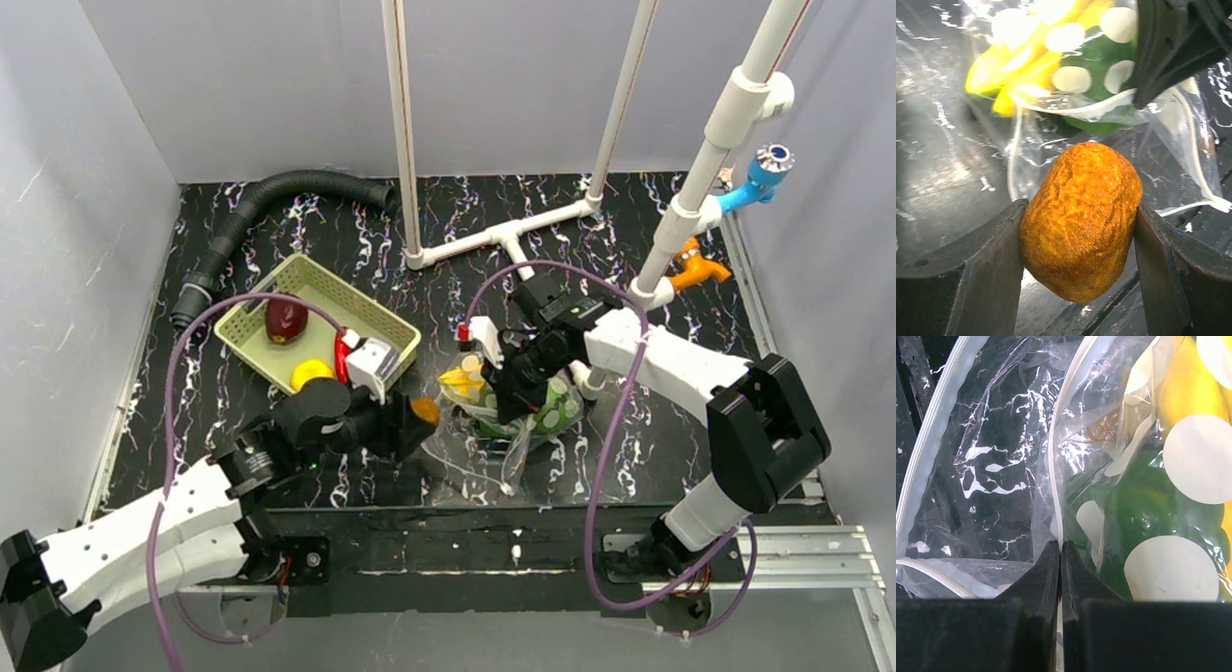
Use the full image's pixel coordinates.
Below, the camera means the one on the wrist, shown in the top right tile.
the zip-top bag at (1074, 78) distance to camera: 22.3 cm
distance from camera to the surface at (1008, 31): 24.5 cm
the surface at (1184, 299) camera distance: 7.1 cm
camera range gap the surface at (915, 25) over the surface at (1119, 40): 7.1 cm
